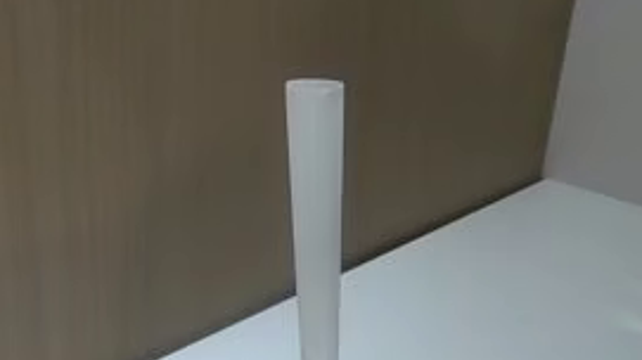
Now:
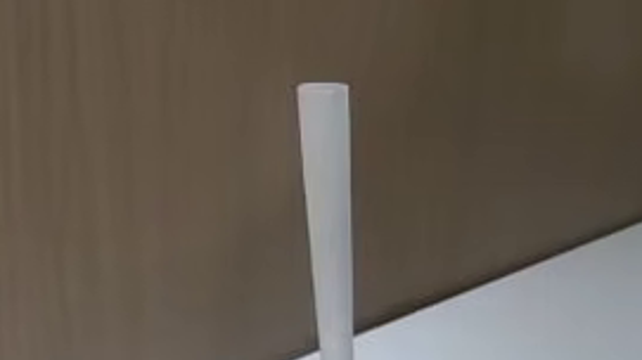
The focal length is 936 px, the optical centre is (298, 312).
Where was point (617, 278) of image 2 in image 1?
[512, 244]
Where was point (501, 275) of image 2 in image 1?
[400, 244]
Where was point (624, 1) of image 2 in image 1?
out of view
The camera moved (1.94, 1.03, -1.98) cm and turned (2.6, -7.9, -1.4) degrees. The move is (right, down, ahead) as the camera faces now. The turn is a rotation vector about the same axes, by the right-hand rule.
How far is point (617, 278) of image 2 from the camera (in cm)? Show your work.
Same point in image 1: (512, 244)
Lens distortion: small
Corrected for the turn = (512, 244) rotated by (-2.6, 7.9, 1.4) degrees = (654, 292)
Parallax in x = 654 - 617 = 37 px
Pixels from centre = 654 - 298 = 356 px
Depth = (focal length × move right - pixels from centre × move ahead) / parallax = (936 × 1.94 - 356 × (-1.98)) / 37 = (1815.84 - (-704.88)) / 37 = 2520.72 / 37 = 68.1 cm
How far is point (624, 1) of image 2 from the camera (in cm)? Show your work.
Same point in image 1: out of view, so can't triangulate
Estimated depth ≈ 66.2 cm
